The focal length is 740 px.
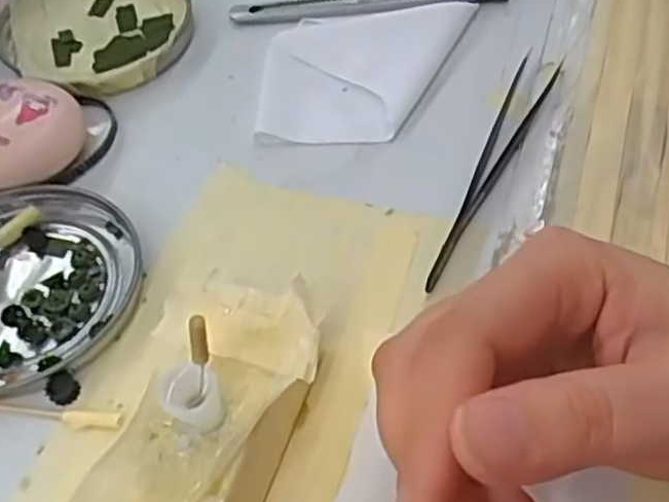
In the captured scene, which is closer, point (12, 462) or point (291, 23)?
point (12, 462)

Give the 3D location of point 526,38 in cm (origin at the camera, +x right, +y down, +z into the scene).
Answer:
(8.7, -9.7, 32.7)

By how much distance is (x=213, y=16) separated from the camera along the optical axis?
35.6 cm

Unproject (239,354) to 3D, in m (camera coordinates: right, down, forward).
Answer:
(-0.025, 0.029, 0.223)

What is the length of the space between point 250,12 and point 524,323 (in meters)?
0.24

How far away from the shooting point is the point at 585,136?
28.9 centimetres

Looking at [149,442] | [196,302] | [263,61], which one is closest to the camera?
[149,442]

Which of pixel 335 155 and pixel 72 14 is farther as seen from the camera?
pixel 72 14

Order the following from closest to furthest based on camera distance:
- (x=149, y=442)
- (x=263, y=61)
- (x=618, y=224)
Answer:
(x=149, y=442)
(x=618, y=224)
(x=263, y=61)

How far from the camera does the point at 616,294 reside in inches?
6.70

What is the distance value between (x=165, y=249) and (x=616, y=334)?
0.575 feet

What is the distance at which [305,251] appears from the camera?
0.28m

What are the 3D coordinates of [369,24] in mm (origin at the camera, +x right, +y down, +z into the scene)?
(17, -101, 336)

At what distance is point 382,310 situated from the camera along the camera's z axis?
0.858 ft

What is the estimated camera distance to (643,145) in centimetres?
28.1

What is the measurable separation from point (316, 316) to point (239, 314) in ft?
0.07

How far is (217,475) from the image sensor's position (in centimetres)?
20.4

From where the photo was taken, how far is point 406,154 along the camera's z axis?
29.9 cm

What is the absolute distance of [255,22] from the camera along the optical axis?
35.0 centimetres

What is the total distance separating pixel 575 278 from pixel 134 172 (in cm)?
19.8

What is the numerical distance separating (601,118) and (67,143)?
8.10 inches

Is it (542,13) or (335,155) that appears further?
(542,13)
